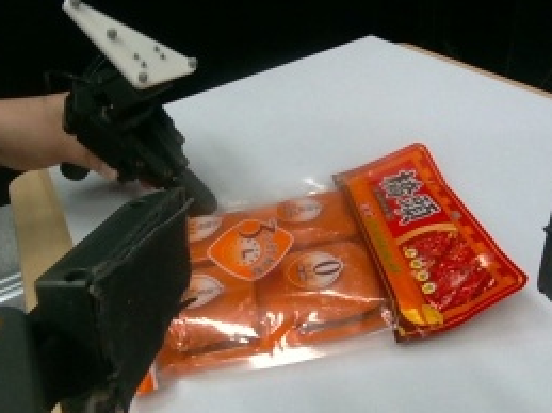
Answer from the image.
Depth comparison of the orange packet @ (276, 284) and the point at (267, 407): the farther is the orange packet @ (276, 284).
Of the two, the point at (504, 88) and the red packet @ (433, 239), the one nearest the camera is the red packet @ (433, 239).
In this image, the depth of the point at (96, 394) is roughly 7 centimetres.
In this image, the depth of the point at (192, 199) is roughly 39 centimetres.
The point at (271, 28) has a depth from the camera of 137 centimetres.
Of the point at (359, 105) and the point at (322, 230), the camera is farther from the point at (359, 105).
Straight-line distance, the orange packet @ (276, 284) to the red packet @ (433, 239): 11 centimetres.
